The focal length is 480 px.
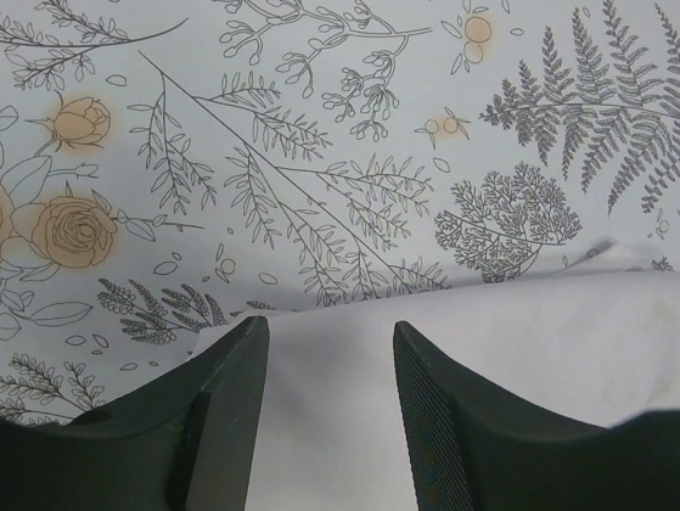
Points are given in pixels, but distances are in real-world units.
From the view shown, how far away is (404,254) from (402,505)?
0.11 metres

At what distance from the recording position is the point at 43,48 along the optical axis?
16.7 centimetres

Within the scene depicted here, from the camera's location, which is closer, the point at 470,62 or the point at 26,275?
the point at 26,275

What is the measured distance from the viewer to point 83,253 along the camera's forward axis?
17.3 centimetres

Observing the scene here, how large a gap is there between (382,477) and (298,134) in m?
0.15

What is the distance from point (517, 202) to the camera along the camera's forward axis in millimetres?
220

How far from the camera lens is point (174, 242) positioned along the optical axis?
0.18m

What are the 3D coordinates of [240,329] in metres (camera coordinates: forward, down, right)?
(0.132, 0.021, -0.028)

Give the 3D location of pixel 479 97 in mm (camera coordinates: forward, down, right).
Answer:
(213, -69, 61)

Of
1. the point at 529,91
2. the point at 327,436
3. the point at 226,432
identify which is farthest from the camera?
the point at 529,91

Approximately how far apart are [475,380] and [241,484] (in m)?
0.06

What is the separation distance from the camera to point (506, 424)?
0.07 m

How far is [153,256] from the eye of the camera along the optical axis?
0.18 meters

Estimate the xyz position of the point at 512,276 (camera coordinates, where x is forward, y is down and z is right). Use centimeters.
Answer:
(22.1, 1.0, 8.0)

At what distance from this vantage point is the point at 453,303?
0.20 metres

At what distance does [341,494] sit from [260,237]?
0.11 meters

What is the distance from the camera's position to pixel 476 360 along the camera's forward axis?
198 mm

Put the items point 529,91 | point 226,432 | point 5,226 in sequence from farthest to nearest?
point 529,91 → point 5,226 → point 226,432

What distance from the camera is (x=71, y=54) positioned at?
169mm

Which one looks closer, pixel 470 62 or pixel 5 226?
pixel 5 226

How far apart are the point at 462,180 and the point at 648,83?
4.42 inches

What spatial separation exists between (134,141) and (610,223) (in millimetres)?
218
